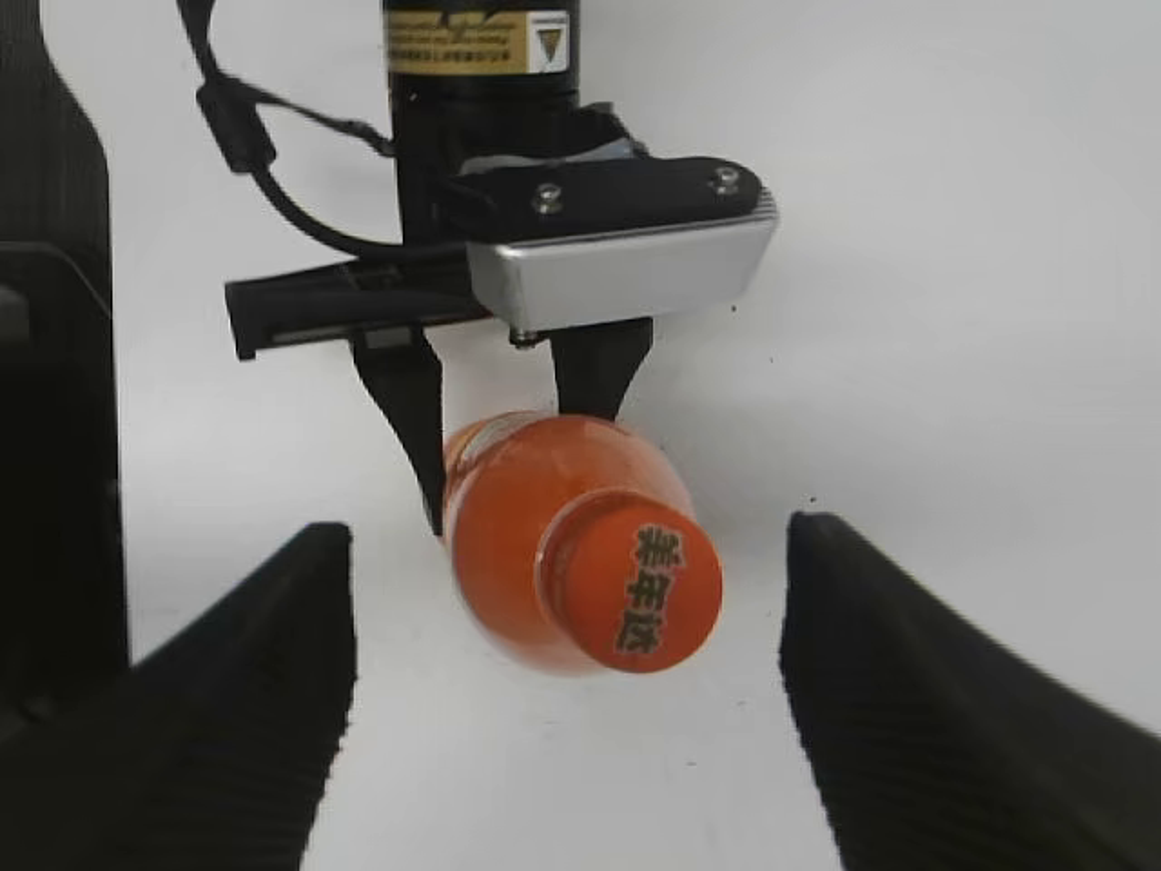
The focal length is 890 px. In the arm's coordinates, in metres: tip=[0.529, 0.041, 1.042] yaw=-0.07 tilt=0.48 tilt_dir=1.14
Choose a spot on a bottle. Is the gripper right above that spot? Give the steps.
Bottle: at (586, 567)
Where the gripper would land: (531, 547)
Error right in the picture ~ 0.007 m
Error up in the picture ~ -0.002 m
Picture right, in the arm's axes = (cos(yaw), sin(yaw)) = (cos(-0.07), sin(-0.07)) = (0.998, -0.070)
Picture up, in the arm's axes = (-sin(yaw), cos(yaw)) = (0.070, 0.998)
Move = error right * picture right + error up * picture up = 0.007 * (0.998, -0.070) + (-0.002) * (0.070, 0.998) = (0.007, -0.002) m
New position = tip + move = (0.529, 0.041) + (0.007, -0.002) = (0.536, 0.039) m
Distance to move = sqrt(0.007**2 + (-0.002)**2) = 0.007 m
Lined up (within 0.02 m)? 0.007 < 0.02, so yes
